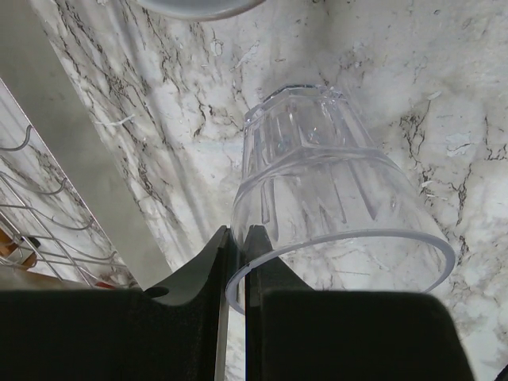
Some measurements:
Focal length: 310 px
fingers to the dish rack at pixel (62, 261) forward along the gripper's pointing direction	0.123 m
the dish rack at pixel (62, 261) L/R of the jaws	Left
